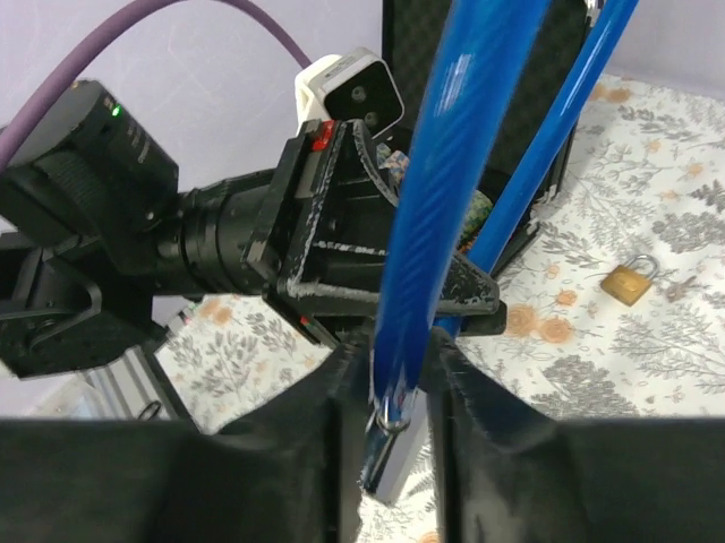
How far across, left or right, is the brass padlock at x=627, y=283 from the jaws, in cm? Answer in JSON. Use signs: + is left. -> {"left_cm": -22.5}
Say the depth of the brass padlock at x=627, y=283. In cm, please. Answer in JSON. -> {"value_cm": 48.3}
